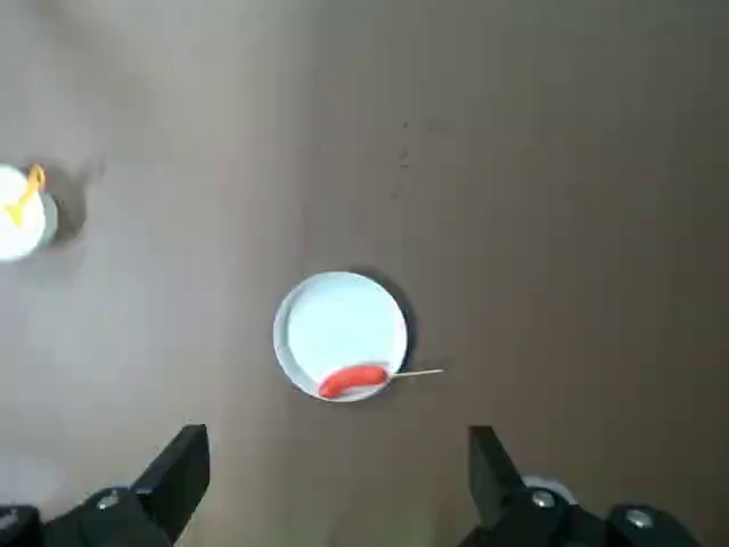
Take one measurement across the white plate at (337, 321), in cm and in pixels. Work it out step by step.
Real span ≈ 18.3 cm
Opposite edges: (276, 351), (398, 309)
Span in pixels = √((398 − 276)² + (351 − 309)²) = 129 px
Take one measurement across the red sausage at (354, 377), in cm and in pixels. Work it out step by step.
Real span ≈ 9.5 cm
Opposite edges: (318, 388), (384, 369)
Span in pixels = √((384 − 318)² + (388 − 369)²) = 69 px
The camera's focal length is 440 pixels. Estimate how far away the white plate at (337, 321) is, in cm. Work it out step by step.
Depth = focal length × real span ÷ span in pixels = 440 × 18.3 ÷ 129 = 62.4 cm
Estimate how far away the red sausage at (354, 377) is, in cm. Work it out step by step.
Depth = focal length × real span ÷ span in pixels = 440 × 9.5 ÷ 69 = 60.6 cm
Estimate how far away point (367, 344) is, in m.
0.630
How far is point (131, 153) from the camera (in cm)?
61.2
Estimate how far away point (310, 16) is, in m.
0.593
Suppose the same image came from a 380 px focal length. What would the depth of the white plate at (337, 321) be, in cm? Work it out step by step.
Depth = focal length × real span ÷ span in pixels = 380 × 18.3 ÷ 129 = 53.9 cm
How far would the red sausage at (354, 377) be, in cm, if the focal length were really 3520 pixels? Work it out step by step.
Depth = focal length × real span ÷ span in pixels = 3520 × 9.5 ÷ 69 = 484.6 cm
